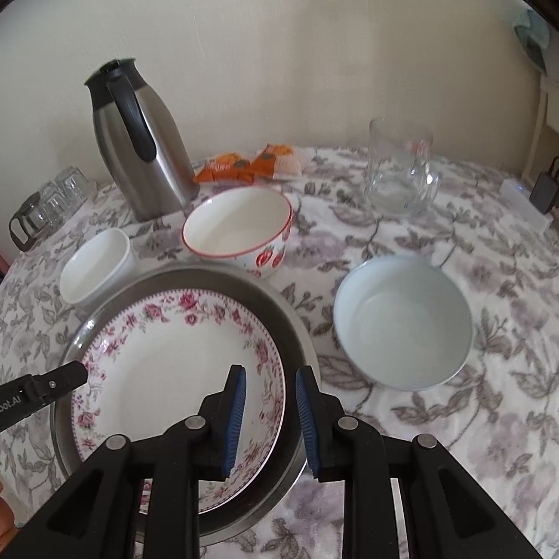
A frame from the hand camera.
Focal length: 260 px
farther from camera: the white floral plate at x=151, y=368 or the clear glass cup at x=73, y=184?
the clear glass cup
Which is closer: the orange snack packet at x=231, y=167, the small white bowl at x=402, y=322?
the small white bowl
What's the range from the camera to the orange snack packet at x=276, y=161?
approx. 354 millimeters
